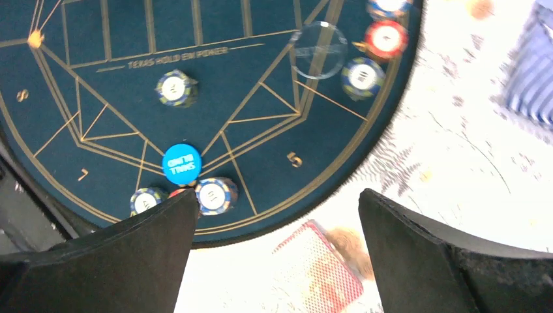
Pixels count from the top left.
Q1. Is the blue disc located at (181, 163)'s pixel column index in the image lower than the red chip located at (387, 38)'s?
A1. Yes.

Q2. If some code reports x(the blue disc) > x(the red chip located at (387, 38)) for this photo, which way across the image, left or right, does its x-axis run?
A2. Left.

